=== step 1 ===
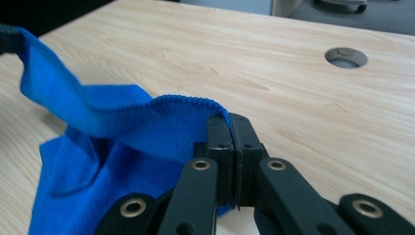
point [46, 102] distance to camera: 211mm
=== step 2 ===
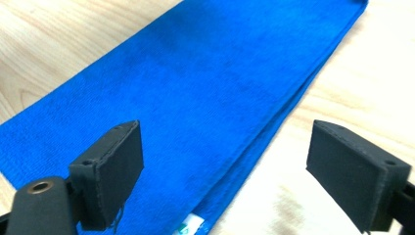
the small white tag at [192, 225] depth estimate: 115mm
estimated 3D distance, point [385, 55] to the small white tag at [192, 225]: 195mm
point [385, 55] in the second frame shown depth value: 170mm
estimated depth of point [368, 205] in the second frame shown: 64mm
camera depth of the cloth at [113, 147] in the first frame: 213mm
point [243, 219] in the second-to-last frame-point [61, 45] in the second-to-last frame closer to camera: Point [243, 219] in the second-to-last frame
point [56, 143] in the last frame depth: 145mm
